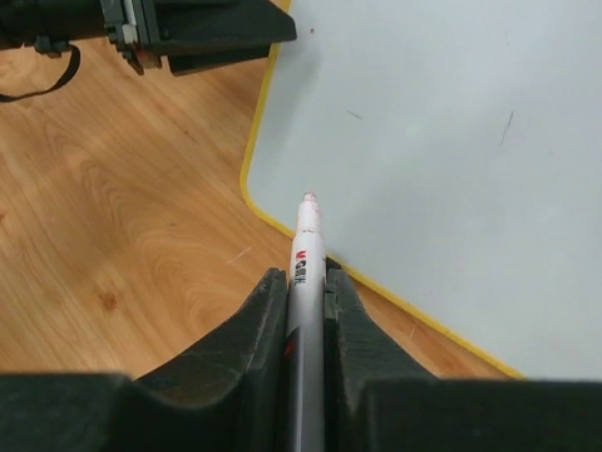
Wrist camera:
Compute the depth of the point at (x=119, y=239) in camera coordinates. Answer in cm. Round it. Answer: The depth of the point at (x=119, y=239) is 44 cm.
I need to know which of the point at (x=166, y=258) and the point at (x=312, y=345) is farther from the camera. Answer: Of the pair the point at (x=166, y=258) and the point at (x=312, y=345), the one farther out is the point at (x=166, y=258).
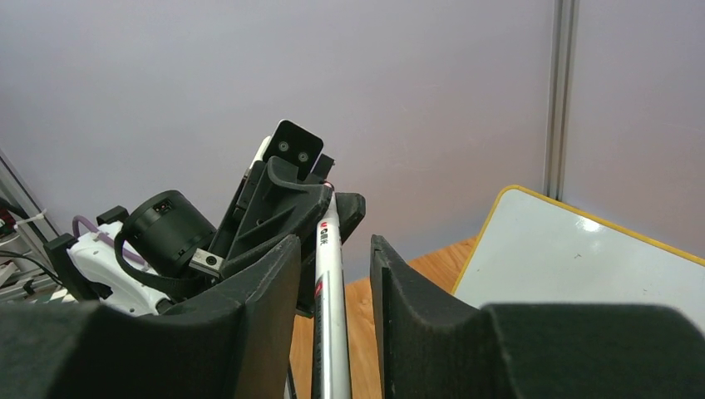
Compute the depth of the point at (x=313, y=303) in camera coordinates. Answer in cm. Round it. Answer: The depth of the point at (x=313, y=303) is 20 cm.
I need to know which of the point at (x=461, y=160) and the point at (x=215, y=157) is farther from the camera. Answer: Of the pair the point at (x=461, y=160) and the point at (x=215, y=157), the one farther out is the point at (x=461, y=160).
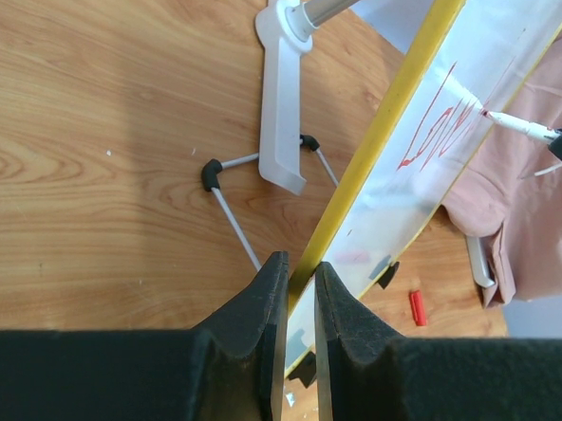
Compute the depth of the point at (x=236, y=336) in camera coordinates. Answer in cm. Round it. Answer: The depth of the point at (x=236, y=336) is 8 cm.
I need to know which of the point at (x=444, y=300) and the point at (x=191, y=91) is farther from the camera. Answer: Of the pair the point at (x=444, y=300) and the point at (x=191, y=91), the one farther out is the point at (x=444, y=300).
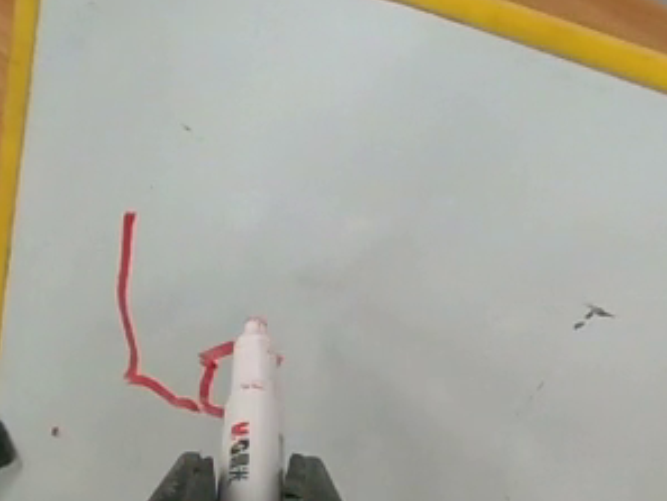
Compute the depth of the point at (x=378, y=34) in camera coordinates. Answer in cm. Round it. Answer: The depth of the point at (x=378, y=34) is 19 cm.
I need to know which of the point at (x=248, y=12) and the point at (x=187, y=416) is farther from the camera. Answer: Of the pair the point at (x=248, y=12) and the point at (x=187, y=416), the one farther out is the point at (x=187, y=416).
